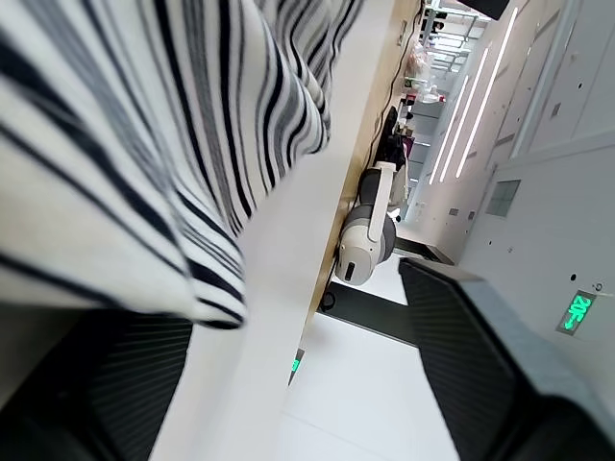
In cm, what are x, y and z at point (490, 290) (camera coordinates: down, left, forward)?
(1.0, -4.5, 7.1)

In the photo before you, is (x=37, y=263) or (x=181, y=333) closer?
(x=37, y=263)

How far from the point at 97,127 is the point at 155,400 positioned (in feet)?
0.214

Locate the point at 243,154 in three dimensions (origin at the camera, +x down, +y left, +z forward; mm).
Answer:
(-36, 24, 112)

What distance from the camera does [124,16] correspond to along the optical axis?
0.062 m

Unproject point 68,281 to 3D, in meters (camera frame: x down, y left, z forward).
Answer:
(0.007, 0.050, 0.062)

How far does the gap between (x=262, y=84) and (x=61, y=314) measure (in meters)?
0.088

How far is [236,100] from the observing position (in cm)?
9.6

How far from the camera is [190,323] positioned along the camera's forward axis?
0.288ft

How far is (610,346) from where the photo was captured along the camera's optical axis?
186.4 cm

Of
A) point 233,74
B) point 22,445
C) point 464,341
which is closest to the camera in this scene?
point 22,445

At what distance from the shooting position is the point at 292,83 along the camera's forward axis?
4.22 inches

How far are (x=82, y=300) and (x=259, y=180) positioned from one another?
85 millimetres

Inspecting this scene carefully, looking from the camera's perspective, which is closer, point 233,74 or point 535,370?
point 535,370

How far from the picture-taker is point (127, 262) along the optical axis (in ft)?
0.225

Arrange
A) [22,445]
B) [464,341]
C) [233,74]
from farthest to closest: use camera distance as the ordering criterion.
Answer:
[233,74]
[464,341]
[22,445]

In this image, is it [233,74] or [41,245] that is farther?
[233,74]

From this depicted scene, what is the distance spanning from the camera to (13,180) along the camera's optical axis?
0.049 metres

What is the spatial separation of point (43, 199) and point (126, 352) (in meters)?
0.034

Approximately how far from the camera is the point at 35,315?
6.4 centimetres

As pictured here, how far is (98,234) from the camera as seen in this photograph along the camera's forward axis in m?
0.063

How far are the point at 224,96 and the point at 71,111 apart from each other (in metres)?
0.047
